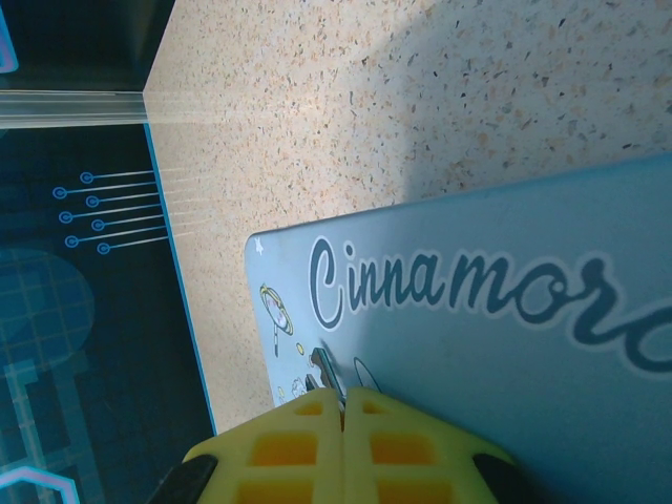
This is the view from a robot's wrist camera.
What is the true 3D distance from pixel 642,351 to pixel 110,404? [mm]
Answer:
About 734 millimetres.
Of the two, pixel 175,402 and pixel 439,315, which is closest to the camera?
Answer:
Pixel 439,315.
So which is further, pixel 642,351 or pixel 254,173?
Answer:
Pixel 254,173.
